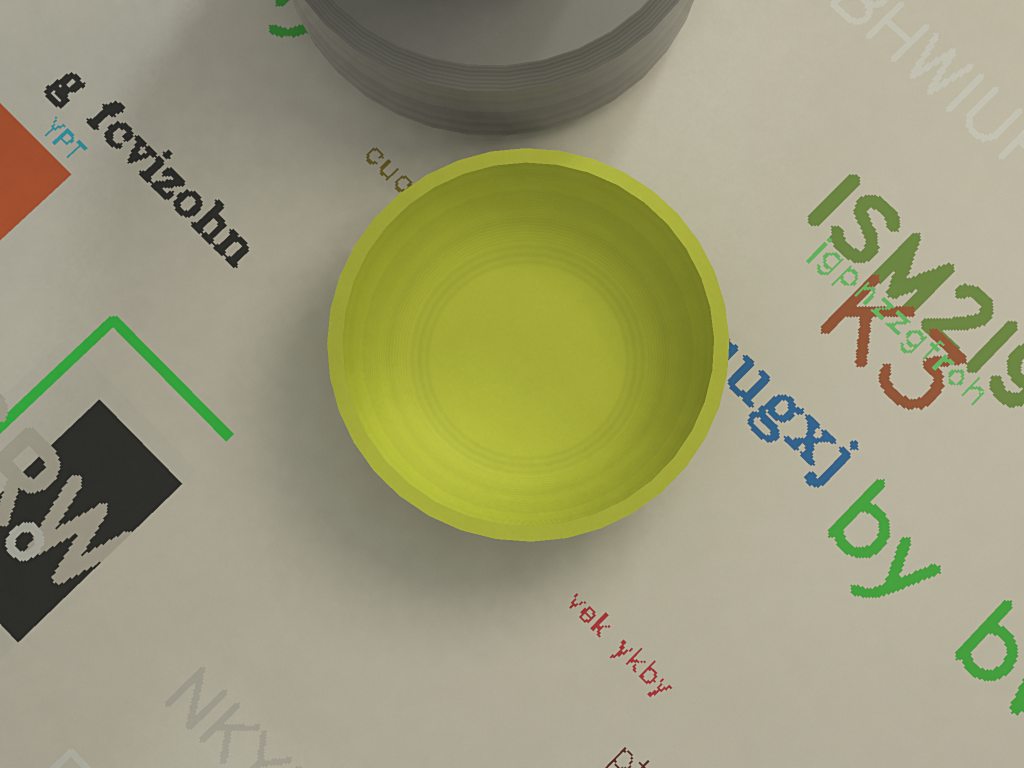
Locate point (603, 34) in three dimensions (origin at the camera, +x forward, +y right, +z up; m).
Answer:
(0.368, 0.018, 0.069)

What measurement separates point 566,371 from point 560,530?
3.9 cm

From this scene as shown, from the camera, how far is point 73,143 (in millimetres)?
401

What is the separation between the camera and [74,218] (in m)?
0.398

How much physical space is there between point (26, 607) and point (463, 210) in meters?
0.121

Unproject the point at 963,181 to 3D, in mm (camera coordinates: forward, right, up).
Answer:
(400, 96, 43)

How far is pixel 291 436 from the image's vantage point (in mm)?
389

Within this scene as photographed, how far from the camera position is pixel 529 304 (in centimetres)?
39.0

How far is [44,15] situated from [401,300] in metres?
0.103

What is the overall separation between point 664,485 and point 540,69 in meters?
0.085

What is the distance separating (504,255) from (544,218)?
0.038 feet

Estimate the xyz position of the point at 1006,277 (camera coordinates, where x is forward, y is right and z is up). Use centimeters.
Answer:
(39.6, 10.4, 2.2)

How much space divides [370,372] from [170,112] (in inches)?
2.97

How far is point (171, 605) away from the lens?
1.255ft

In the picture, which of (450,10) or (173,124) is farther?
(173,124)

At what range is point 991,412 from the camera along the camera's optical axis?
1.280 ft

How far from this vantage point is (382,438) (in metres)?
0.372

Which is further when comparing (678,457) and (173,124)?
(173,124)

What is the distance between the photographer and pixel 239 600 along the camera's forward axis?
1.256 ft

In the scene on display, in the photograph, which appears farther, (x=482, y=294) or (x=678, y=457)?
(x=482, y=294)

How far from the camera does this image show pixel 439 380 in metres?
0.387
